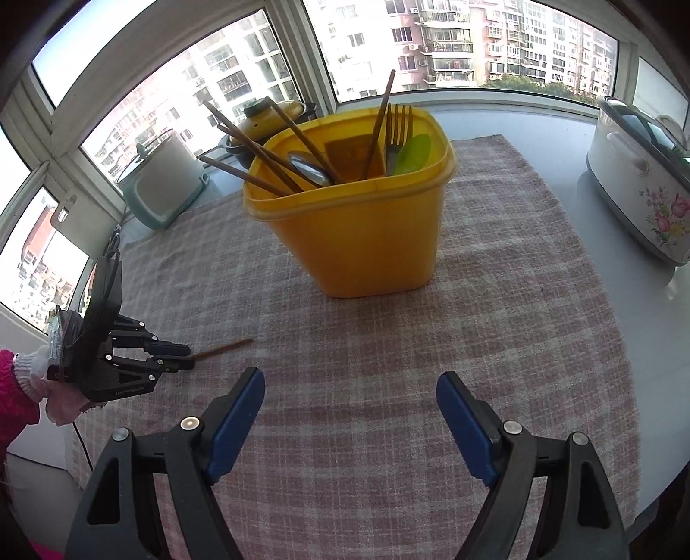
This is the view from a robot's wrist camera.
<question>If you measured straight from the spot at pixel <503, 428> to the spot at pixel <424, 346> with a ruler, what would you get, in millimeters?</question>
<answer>Just about 159 millimeters.</answer>
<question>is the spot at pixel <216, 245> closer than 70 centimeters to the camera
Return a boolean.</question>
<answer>true</answer>
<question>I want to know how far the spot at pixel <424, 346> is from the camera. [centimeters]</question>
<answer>Approximately 22.5 centimeters.</answer>
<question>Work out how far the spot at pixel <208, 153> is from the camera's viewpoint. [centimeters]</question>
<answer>Somewhere near 52.6 centimeters.</answer>
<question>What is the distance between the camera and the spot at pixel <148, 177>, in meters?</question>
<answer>Estimated at 0.354 meters.</answer>
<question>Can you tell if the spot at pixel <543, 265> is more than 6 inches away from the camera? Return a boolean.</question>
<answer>true</answer>
